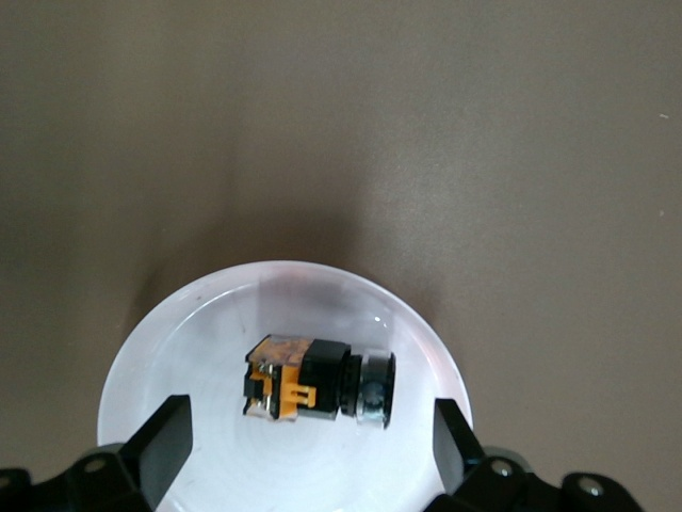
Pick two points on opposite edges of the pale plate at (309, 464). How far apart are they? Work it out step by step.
Actual span ≈ 17.7 cm
Edge pixels: (104, 386), (464, 386)
Apparent span = 464 - 104 = 360 px
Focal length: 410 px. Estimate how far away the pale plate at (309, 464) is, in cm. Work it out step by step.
Depth = focal length · actual span / apparent span = 410 · 17.7 / 360 = 20.2 cm
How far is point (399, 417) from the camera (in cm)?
21.6
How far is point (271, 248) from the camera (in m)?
0.209
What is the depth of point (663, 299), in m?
0.214
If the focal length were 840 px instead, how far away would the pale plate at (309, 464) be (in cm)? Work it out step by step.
Depth = focal length · actual span / apparent span = 840 · 17.7 / 360 = 41.3 cm
